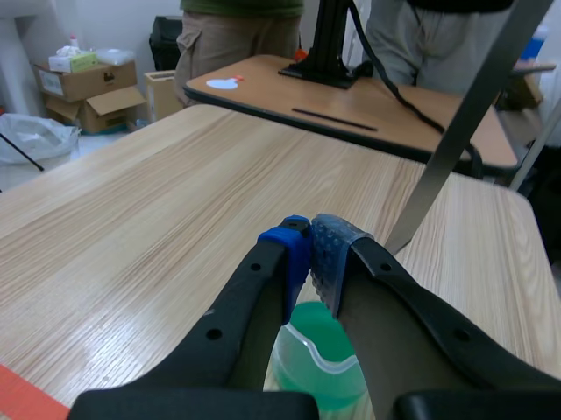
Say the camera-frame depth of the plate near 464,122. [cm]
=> about 12 centimetres
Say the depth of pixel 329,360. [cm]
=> about 25 centimetres
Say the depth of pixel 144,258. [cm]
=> about 33 centimetres
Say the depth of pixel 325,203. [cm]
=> about 44 centimetres
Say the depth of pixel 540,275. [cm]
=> about 38 centimetres
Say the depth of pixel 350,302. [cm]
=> about 11 centimetres
